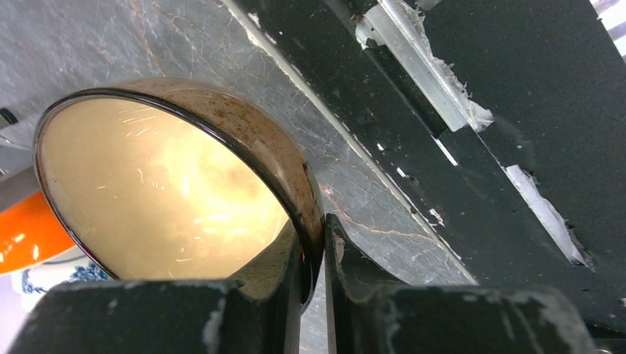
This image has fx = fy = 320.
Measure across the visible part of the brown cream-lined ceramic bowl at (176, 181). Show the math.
True size ≈ 11.8 cm
Opposite edges: (35, 164), (319, 199)
Apparent size = √((319 − 35)² + (199 − 164)²) = 286 px
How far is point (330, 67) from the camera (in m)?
0.16
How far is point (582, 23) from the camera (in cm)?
10.6
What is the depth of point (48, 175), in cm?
13.5
